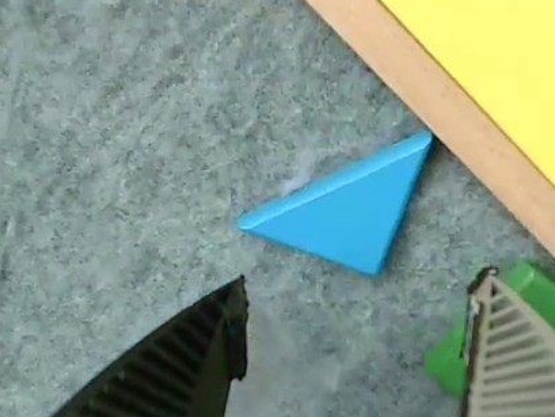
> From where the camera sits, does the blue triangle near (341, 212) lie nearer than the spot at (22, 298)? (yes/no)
Yes
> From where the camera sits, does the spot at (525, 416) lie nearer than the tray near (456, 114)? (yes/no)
Yes
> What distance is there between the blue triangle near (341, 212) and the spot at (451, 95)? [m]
0.033 m
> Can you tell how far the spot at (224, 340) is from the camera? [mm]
117 mm
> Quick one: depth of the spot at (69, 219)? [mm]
153 mm
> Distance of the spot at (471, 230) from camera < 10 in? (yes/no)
Yes
